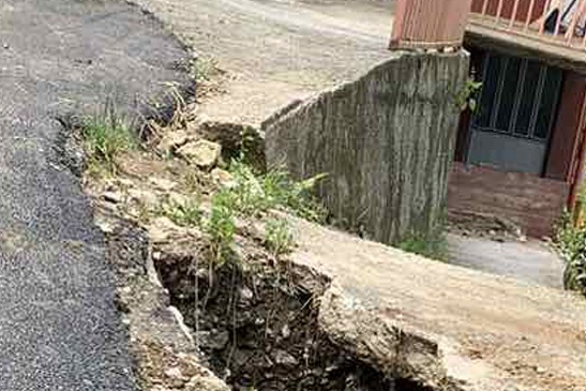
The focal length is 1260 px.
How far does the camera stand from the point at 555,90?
63.0ft

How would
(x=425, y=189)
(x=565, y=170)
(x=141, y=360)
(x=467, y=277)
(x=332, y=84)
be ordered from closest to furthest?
1. (x=141, y=360)
2. (x=467, y=277)
3. (x=332, y=84)
4. (x=425, y=189)
5. (x=565, y=170)

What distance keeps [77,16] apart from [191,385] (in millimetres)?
4055

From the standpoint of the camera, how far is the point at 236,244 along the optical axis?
459 cm

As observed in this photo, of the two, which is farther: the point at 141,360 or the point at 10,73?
the point at 10,73

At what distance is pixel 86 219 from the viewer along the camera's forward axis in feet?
14.6

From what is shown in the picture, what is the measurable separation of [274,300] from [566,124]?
49.2 feet

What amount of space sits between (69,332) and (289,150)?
8.70 feet

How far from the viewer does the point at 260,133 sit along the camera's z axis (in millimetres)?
5705

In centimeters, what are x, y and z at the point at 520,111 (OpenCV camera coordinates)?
(350, -129, 1933)

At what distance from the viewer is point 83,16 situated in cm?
724

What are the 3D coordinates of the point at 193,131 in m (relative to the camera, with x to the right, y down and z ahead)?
(-0.45, -0.29, 5.73)

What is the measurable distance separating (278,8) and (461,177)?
3.86 meters

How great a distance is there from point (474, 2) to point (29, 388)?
14874mm

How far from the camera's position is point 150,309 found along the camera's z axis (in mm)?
3953

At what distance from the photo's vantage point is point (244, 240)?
4653 millimetres

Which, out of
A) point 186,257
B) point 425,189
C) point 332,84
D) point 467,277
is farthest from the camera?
point 425,189

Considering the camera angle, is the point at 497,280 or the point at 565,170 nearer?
the point at 497,280

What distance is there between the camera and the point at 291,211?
18.0 ft

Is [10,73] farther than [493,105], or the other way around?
[493,105]

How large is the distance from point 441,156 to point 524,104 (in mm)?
8293

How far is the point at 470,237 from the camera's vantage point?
13188mm

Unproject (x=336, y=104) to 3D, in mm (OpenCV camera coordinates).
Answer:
(248, -514, 7111)
